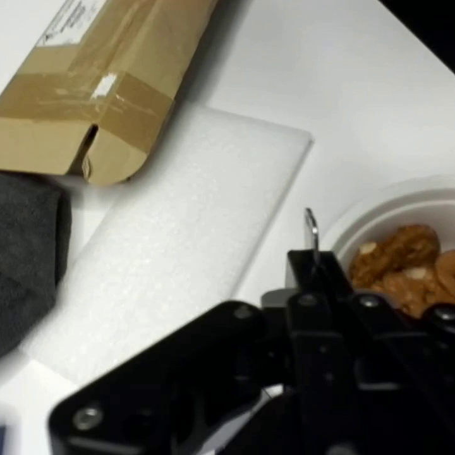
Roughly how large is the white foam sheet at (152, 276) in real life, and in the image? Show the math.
True span ≈ 22.9 cm
Edge pixels: (79, 383), (261, 121)
Span in the image = √((261 − 79)² + (383 − 121)²) = 319 px
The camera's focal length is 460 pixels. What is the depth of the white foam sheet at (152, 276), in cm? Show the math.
Depth = focal length × true span ÷ span in the image = 460 × 22.9 ÷ 319 = 33.0 cm
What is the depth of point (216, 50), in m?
0.43
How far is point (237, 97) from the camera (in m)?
0.39
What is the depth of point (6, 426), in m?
0.29
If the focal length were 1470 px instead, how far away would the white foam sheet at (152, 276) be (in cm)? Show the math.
Depth = focal length × true span ÷ span in the image = 1470 × 22.9 ÷ 319 = 105.5 cm
